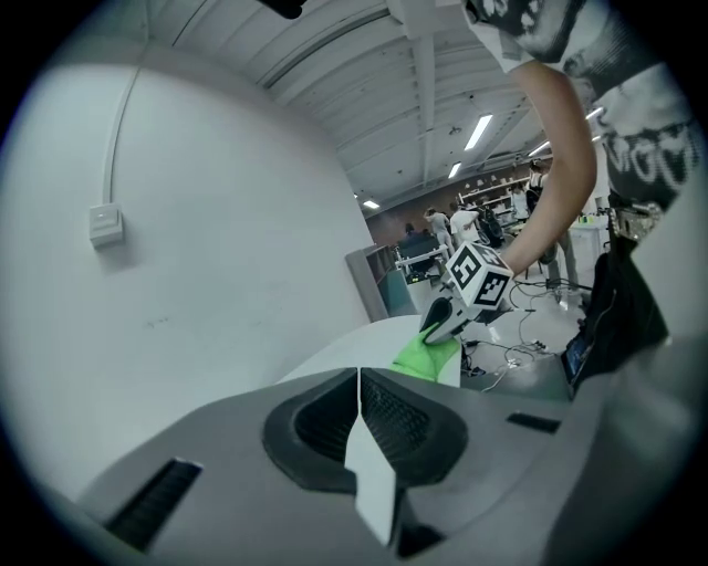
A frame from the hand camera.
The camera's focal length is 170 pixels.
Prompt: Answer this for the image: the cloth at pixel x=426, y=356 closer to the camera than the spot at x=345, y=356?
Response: Yes.

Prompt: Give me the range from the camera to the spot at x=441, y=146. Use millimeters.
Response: About 2765 mm.

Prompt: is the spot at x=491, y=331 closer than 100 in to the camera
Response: Yes.

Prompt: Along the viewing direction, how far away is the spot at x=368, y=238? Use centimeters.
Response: About 181.6 cm.

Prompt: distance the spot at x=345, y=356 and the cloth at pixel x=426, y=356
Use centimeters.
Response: About 26.5 cm.

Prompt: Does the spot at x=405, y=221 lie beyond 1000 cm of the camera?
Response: No.

